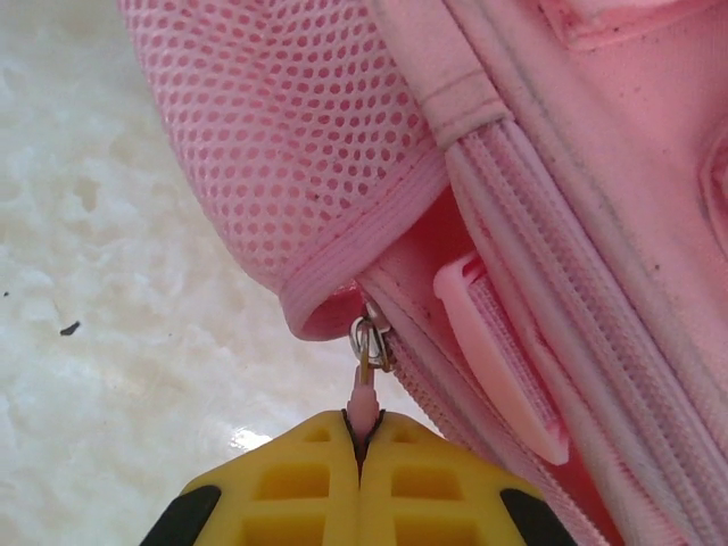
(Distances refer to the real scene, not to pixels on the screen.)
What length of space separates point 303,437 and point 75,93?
0.181 meters

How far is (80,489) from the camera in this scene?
0.203m

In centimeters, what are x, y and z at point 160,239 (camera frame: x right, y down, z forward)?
(-8.2, -1.6, 18.7)

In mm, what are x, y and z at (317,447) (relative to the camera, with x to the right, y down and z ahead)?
(-7, 29, 76)

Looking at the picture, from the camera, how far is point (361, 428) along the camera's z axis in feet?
0.271

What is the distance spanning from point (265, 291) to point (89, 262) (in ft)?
0.256

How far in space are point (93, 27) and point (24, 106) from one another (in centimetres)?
4.4

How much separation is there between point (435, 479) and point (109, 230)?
174mm

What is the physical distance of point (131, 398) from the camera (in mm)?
196

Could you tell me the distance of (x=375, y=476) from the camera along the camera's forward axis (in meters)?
0.067

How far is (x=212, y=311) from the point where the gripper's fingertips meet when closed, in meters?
0.115

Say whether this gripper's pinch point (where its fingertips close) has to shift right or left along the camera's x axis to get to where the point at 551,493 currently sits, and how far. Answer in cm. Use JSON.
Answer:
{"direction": "right", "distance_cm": 3.4}

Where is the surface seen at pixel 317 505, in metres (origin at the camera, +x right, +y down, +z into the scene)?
(-0.005, 0.031, 0.060)

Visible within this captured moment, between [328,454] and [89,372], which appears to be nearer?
[328,454]

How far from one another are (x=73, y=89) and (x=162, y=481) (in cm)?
17.3

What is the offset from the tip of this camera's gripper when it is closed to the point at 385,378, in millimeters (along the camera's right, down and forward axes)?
(11, 8, 93)

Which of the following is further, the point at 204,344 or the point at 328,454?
the point at 204,344

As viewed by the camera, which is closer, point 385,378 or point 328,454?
point 328,454

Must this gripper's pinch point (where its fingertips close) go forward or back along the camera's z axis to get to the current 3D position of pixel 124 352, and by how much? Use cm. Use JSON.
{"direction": "forward", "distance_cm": 10.0}

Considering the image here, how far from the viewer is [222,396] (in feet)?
0.633

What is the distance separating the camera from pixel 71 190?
0.188 m

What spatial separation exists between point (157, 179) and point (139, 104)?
31 millimetres

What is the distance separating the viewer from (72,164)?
187 mm

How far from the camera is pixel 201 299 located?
7.43 inches

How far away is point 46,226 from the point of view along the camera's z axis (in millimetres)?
190
